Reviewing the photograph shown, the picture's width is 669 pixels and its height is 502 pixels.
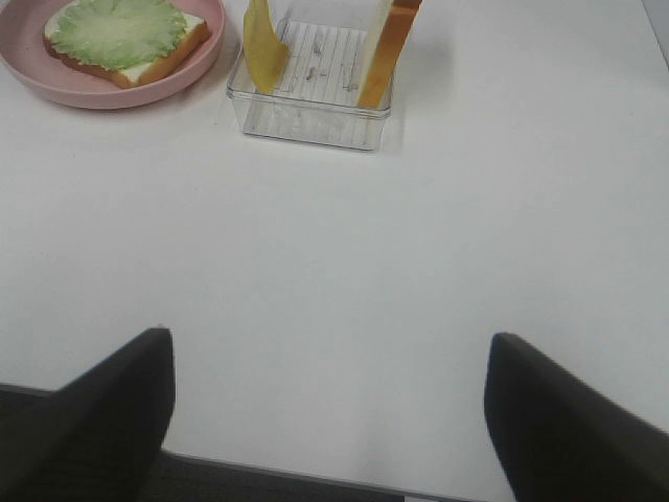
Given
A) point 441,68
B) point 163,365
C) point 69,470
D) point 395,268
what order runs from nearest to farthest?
point 69,470 → point 163,365 → point 395,268 → point 441,68

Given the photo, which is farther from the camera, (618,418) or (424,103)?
(424,103)

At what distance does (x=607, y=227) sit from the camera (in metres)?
0.410

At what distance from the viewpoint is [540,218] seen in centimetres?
41.2

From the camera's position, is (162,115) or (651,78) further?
(651,78)

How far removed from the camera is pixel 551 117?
47.7cm

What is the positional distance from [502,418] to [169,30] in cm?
46.6

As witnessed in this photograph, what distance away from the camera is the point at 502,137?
460mm

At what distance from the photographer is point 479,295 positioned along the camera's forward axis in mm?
371

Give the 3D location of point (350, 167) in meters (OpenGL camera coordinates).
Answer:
(0.013, 0.054, -0.434)

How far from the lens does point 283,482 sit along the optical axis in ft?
0.984

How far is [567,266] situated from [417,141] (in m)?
0.158

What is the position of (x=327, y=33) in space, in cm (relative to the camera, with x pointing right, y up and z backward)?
(-0.7, 20.3, -53.6)

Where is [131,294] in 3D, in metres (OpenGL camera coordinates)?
(-0.140, -0.042, -0.360)

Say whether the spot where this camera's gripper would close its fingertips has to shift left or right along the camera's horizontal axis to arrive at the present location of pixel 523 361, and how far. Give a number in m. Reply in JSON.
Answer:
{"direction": "right", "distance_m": 0.037}

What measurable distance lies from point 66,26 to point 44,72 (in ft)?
0.156

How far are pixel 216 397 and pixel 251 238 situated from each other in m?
0.118

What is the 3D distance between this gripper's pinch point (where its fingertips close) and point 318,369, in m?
0.223

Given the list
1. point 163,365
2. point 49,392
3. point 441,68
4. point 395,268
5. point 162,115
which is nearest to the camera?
point 163,365

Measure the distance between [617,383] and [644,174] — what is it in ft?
0.640

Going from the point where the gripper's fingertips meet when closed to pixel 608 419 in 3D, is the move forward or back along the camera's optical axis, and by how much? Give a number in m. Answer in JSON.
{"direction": "back", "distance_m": 0.037}

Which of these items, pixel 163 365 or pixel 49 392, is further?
pixel 49 392

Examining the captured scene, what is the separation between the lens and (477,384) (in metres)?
0.335

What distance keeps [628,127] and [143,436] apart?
0.497 metres

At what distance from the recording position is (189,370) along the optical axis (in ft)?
1.088

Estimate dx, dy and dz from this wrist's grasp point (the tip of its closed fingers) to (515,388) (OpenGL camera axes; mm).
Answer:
(36, 0, 15)

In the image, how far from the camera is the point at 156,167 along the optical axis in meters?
0.424
